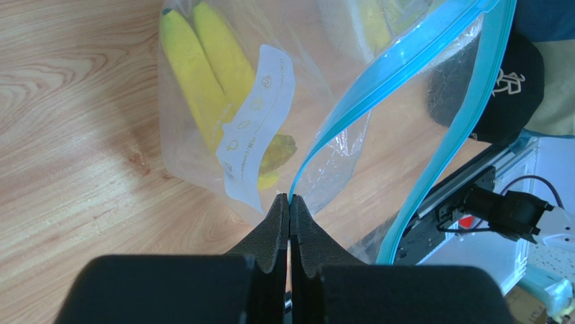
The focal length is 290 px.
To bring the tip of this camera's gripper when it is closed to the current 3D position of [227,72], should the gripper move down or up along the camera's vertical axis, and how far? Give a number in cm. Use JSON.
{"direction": "up", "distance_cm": 10.9}

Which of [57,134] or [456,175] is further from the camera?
[456,175]

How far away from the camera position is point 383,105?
1.446 feet

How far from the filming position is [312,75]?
0.362m

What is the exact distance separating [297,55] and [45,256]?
0.334m

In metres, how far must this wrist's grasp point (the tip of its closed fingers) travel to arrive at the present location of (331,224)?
0.325

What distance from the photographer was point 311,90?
369 millimetres

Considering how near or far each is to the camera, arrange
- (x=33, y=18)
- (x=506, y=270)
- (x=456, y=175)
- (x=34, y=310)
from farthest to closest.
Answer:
(x=506, y=270) → (x=456, y=175) → (x=34, y=310) → (x=33, y=18)

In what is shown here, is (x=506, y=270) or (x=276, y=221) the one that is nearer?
(x=276, y=221)

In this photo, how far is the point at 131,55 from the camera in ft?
0.868

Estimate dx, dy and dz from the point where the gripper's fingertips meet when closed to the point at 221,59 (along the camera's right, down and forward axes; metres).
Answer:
(-0.068, -0.121, 0.132)

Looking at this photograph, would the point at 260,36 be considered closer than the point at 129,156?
No

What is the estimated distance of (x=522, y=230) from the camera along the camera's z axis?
1.687ft

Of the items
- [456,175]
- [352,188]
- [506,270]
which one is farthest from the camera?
[506,270]

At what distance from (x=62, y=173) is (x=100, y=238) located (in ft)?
0.251

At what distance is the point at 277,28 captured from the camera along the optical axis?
1.057 feet

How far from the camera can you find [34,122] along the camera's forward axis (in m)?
0.244

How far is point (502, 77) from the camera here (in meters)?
0.463

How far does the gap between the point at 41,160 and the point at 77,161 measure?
0.025 m

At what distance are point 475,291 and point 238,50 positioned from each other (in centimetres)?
29.8

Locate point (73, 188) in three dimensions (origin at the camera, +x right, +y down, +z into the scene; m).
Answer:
(-0.206, 0.022, 0.272)

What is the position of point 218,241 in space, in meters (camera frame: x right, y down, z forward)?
(-0.093, 0.096, 0.367)

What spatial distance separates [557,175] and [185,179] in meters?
0.920

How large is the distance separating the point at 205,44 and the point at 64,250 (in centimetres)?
24.3

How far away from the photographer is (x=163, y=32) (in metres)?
0.262

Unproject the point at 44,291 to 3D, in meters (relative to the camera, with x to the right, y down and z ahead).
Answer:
(-0.245, 0.125, 0.285)

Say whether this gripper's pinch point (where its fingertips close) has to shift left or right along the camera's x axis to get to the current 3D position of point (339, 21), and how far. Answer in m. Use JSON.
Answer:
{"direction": "right", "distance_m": 0.057}
